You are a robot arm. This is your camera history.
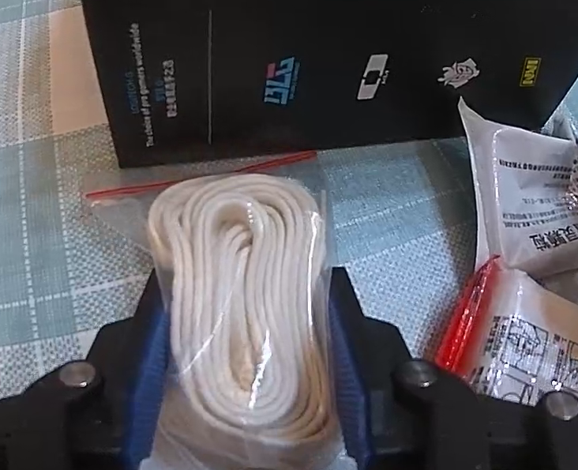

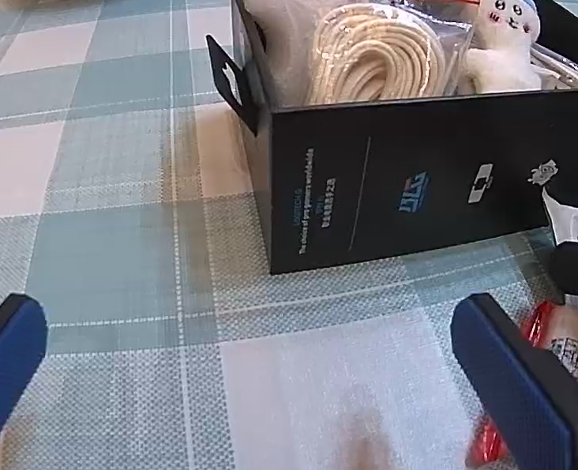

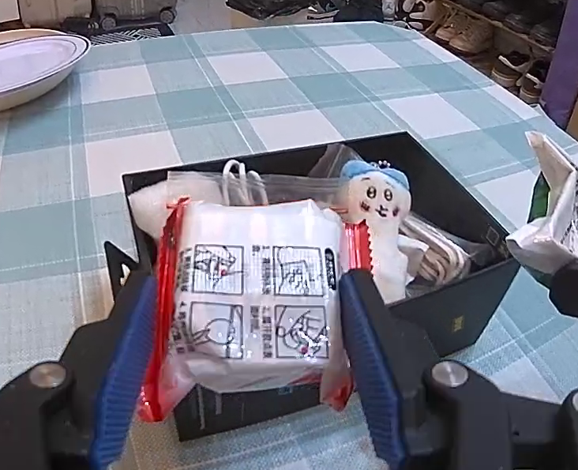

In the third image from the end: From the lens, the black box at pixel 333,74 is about 13.2 centimetres away.
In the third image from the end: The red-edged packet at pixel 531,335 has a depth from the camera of 12.0 centimetres.
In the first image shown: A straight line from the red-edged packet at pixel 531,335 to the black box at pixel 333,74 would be 9.2 centimetres long.
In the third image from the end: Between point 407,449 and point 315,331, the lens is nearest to point 407,449.
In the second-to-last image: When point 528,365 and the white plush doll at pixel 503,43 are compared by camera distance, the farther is the white plush doll at pixel 503,43.
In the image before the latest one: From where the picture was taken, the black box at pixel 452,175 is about 16.5 centimetres away.
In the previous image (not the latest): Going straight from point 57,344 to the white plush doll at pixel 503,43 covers 21.4 centimetres.
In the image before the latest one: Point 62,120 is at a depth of 25.2 centimetres.
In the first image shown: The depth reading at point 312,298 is 11.6 centimetres.
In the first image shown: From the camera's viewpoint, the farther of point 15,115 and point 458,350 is point 15,115.
